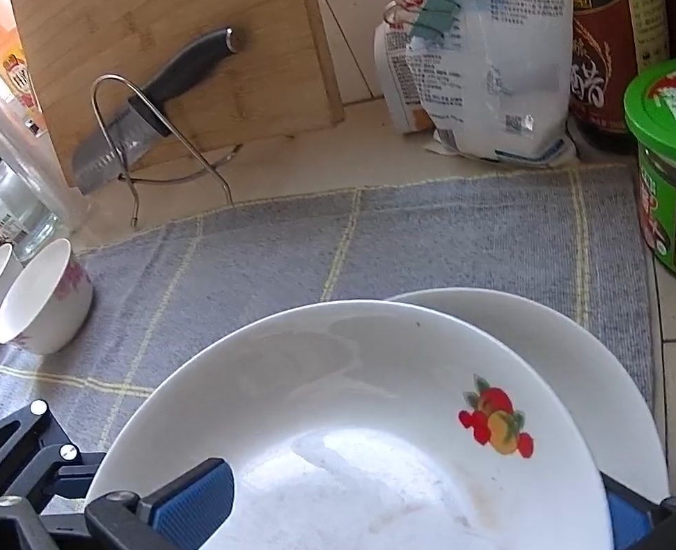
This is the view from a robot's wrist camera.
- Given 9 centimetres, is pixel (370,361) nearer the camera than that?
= no
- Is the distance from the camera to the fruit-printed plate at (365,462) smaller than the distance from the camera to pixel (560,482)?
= no
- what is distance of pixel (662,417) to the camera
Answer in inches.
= 6.9
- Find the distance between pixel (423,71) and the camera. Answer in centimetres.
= 30.9
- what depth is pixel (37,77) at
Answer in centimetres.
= 46.0
